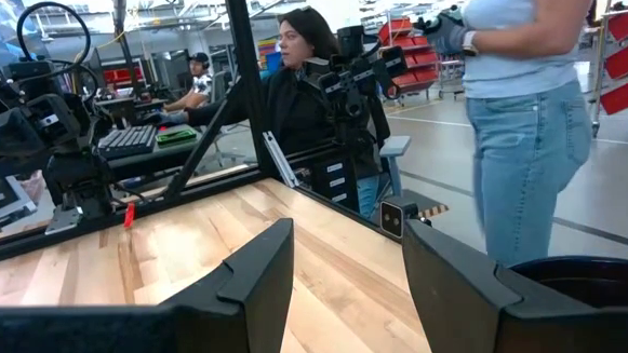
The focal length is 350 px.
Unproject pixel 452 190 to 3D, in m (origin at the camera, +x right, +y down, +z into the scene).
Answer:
(1.082, 0.110, 2.721)

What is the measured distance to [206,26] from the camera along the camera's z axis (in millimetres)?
4303

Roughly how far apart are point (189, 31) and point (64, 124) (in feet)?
14.434

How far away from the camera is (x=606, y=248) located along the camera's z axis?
1.761 metres

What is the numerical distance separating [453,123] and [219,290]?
5.002 m

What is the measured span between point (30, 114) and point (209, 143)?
1.058 feet

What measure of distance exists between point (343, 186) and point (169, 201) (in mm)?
429

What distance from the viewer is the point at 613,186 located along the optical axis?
2355 millimetres

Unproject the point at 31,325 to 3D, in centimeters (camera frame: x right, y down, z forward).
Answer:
(-2.8, 1.5, 3.5)

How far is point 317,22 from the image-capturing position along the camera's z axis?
1.422 metres

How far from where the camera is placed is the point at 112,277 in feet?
1.623

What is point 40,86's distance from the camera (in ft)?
1.687

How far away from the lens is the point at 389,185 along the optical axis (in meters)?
1.501

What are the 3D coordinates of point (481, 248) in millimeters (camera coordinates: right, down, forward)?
(926, 400, 1918)

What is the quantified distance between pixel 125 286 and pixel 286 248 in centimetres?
47.0

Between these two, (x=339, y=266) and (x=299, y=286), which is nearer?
(x=299, y=286)

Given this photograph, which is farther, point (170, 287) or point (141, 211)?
point (141, 211)

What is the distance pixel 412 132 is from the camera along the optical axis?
453.6 cm

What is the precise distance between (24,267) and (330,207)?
1.663 ft

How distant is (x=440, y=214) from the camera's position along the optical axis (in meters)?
2.377

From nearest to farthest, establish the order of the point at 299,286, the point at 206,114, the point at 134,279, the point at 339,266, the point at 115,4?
the point at 299,286, the point at 339,266, the point at 134,279, the point at 206,114, the point at 115,4

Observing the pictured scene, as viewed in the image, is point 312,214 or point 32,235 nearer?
point 312,214

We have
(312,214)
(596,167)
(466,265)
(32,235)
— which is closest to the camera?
(466,265)
